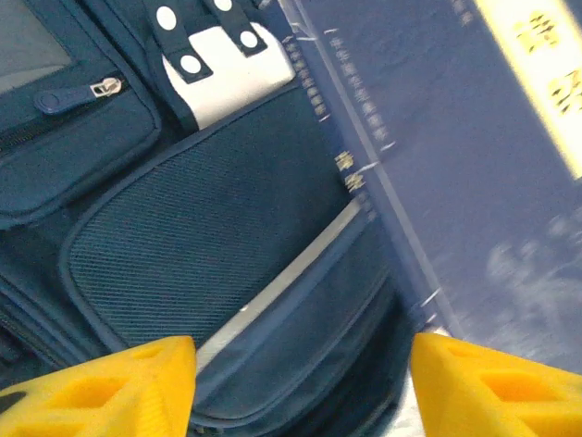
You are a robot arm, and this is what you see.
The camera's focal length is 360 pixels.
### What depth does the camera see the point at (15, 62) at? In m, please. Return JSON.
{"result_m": 0.193}

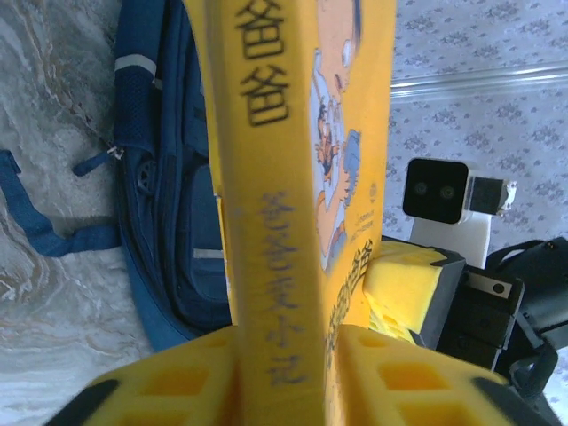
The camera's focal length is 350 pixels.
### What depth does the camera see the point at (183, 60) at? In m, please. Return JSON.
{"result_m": 0.336}

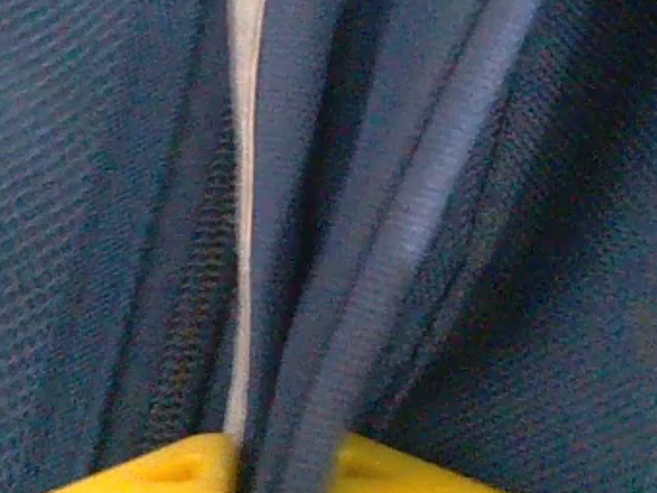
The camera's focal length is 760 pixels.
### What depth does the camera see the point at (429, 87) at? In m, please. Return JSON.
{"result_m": 0.069}

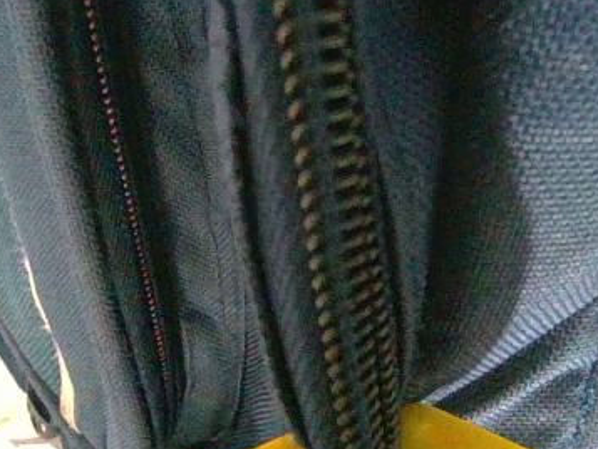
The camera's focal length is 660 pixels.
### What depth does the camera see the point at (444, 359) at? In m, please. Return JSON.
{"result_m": 0.089}

